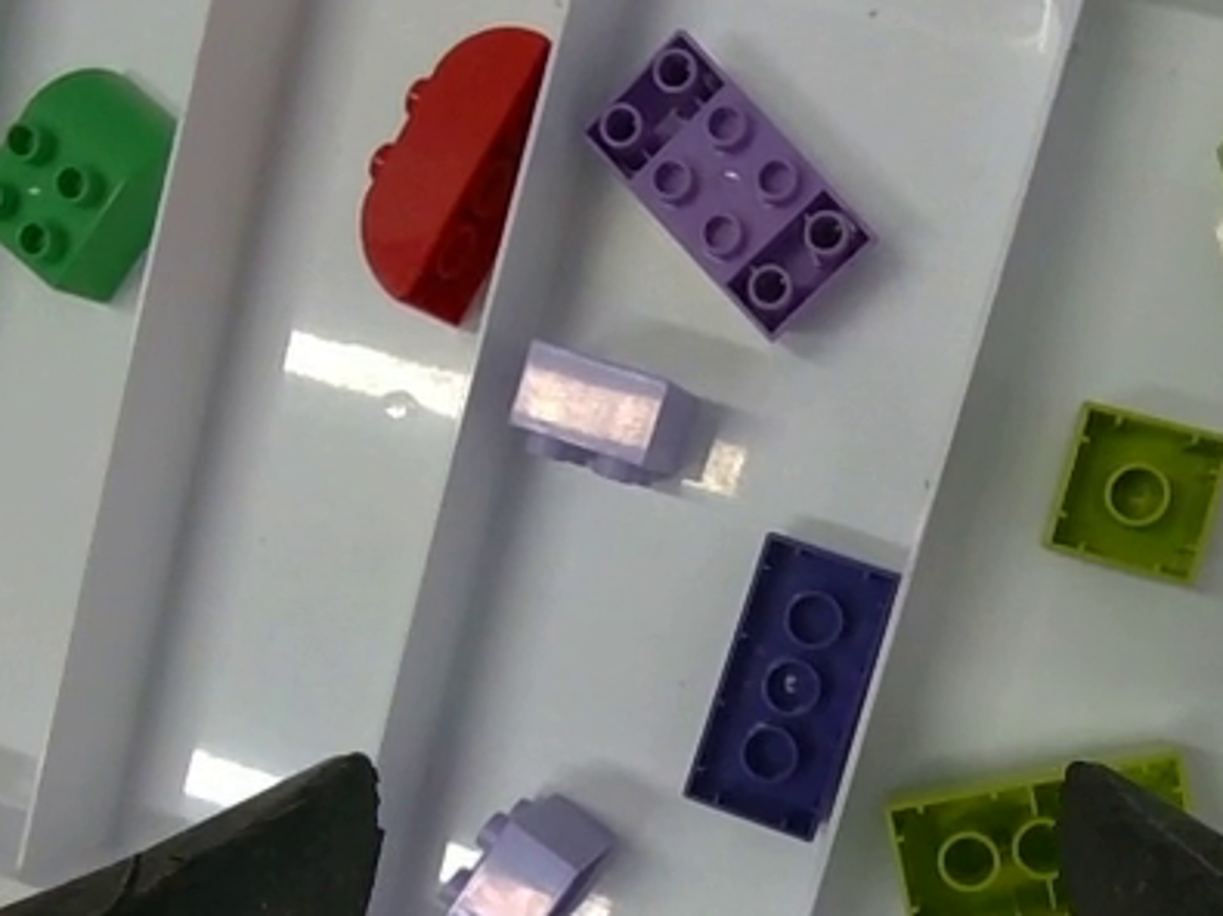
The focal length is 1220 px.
Which way should the lime green brick at x=1140, y=481 slide to reach the farther side edge of the photo, left or right?
left
If you packed items into a bag while scanning the picture left to right, would the lime green brick at x=1140, y=481 go in after the purple brick at x=803, y=657?
yes
